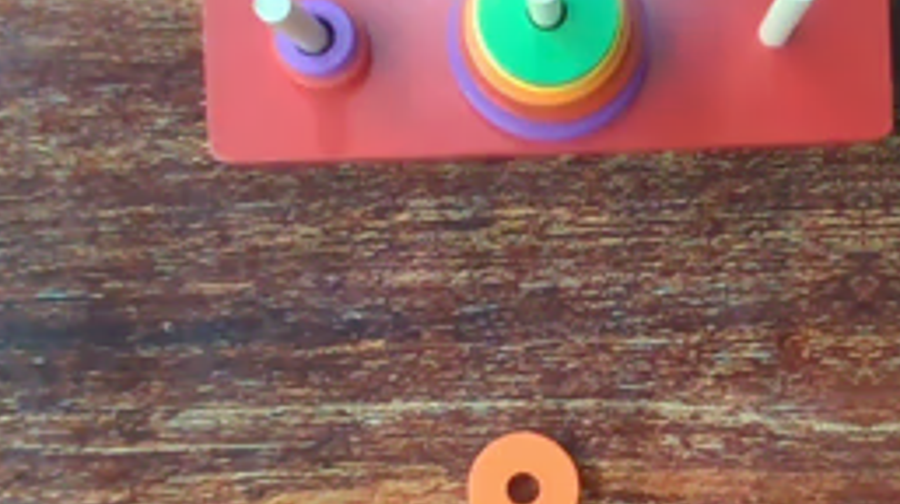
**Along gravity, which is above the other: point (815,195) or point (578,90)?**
Point (578,90).

